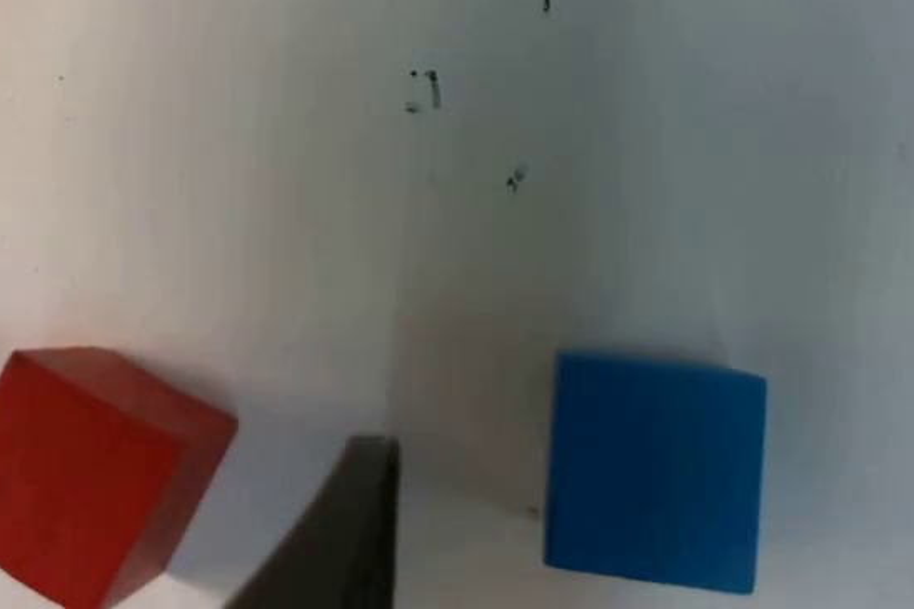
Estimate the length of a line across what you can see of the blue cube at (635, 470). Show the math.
True span ≈ 4.8 cm
Edge pixels: (551, 464), (760, 480)
Apparent span = √((760 − 551)² + (480 − 464)²) = 210 px
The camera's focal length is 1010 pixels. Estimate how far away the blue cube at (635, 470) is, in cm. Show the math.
Depth = focal length × true span ÷ apparent span = 1010 × 4.8 ÷ 210 = 23.1 cm
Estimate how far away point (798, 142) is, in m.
0.288
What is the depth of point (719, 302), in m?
0.286
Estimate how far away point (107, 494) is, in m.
0.247
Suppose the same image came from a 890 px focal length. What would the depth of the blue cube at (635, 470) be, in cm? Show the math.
Depth = focal length × true span ÷ apparent span = 890 × 4.8 ÷ 210 = 20.3 cm
